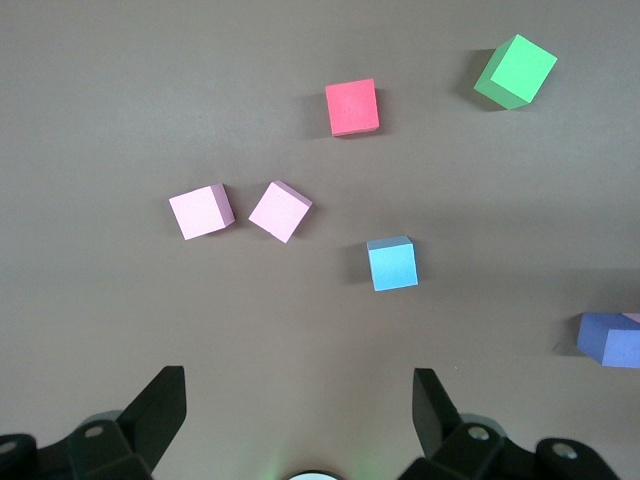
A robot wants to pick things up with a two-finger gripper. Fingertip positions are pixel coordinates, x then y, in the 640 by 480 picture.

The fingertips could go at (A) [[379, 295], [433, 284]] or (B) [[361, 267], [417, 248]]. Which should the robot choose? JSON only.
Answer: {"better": "B", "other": "slips"}

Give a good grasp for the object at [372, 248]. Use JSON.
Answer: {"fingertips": [[362, 266], [418, 257]]}

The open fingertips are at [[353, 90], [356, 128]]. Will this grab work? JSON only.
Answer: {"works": false, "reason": "too_narrow"}

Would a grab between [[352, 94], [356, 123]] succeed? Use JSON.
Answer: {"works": false, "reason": "too_narrow"}

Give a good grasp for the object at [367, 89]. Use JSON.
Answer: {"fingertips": [[321, 114], [381, 105]]}

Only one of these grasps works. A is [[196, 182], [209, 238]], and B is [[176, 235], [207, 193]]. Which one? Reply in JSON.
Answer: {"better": "A", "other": "finger_hits_object"}

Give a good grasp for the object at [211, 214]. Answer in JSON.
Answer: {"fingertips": [[196, 186], [210, 235]]}

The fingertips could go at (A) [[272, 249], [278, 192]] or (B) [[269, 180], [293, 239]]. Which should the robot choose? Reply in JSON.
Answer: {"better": "B", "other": "finger_hits_object"}

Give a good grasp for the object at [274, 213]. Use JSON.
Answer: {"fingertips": [[258, 194], [305, 226]]}

